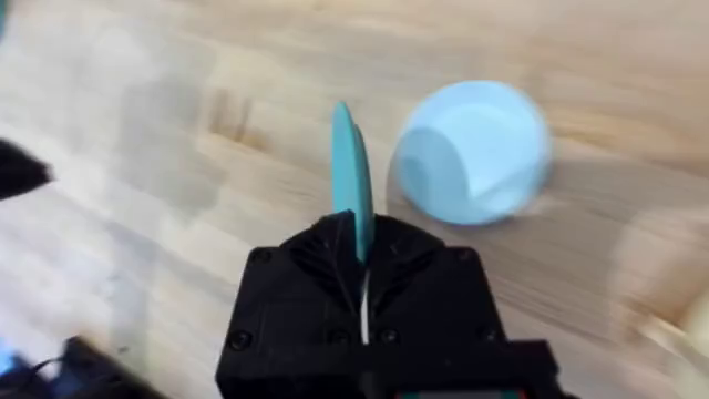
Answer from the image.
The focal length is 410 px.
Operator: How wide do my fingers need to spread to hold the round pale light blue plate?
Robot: approx. 11.8 cm
